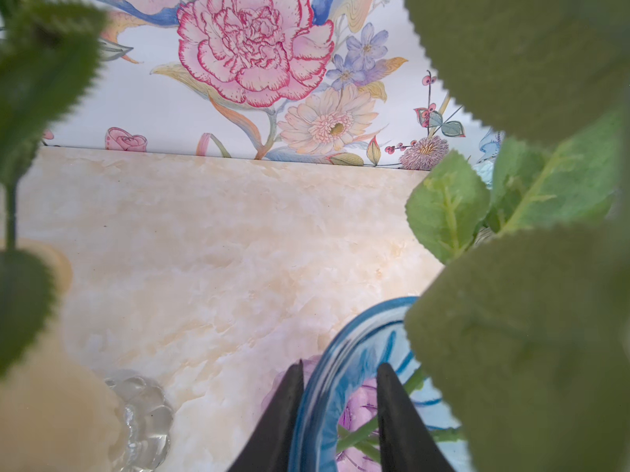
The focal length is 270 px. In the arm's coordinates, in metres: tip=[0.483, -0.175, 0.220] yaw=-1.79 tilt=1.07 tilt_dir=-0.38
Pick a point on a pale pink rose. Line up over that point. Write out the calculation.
Pale pink rose: pixel (254, 48)
Where the gripper would land: (341, 379)
Offset right in the image ≈ -0.079 m
Offset up in the image ≈ 0.297 m
Image right, in the arm's axes = (cos(yaw), sin(yaw)) = (cos(-1.79), sin(-1.79)) = (-0.217, -0.976)
Image up, in the arm's axes = (-sin(yaw), cos(yaw)) = (0.976, -0.217)
Move = offset right × image right + offset up × image up = -0.079 × (-0.217, -0.976) + 0.297 × (0.976, -0.217) = (0.307, 0.013) m
Target = tip + move = (0.483, -0.175) + (0.307, 0.013) = (0.790, -0.162) m
Distance to move = √(0.307² + 0.013²) = 0.307 m
Lined up already (within 0.02 m)? 0.307 ≥ 0.02, so no
